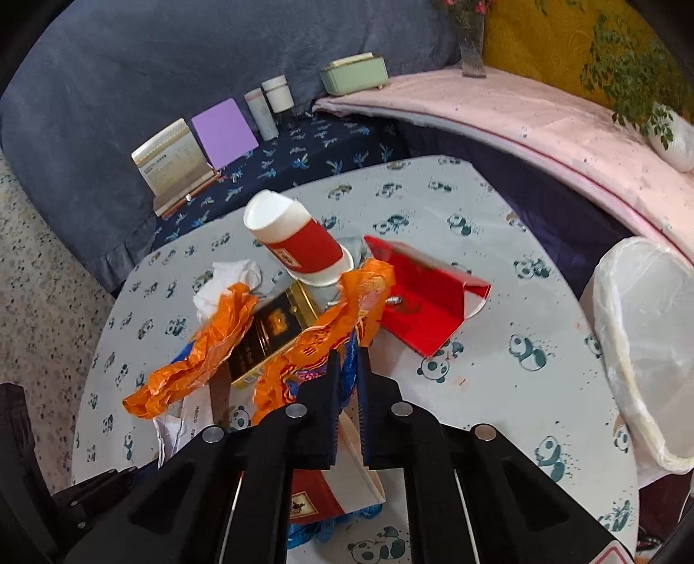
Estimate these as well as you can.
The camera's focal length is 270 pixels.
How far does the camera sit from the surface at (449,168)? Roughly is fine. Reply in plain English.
The surface at (449,168) has a depth from the camera of 336 millimeters.
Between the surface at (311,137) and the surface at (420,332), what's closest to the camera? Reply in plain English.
Of the surface at (420,332) and the surface at (311,137), the one nearer the lens is the surface at (420,332).
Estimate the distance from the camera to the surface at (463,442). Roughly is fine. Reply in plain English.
The camera depth at the surface at (463,442) is 66 millimeters.
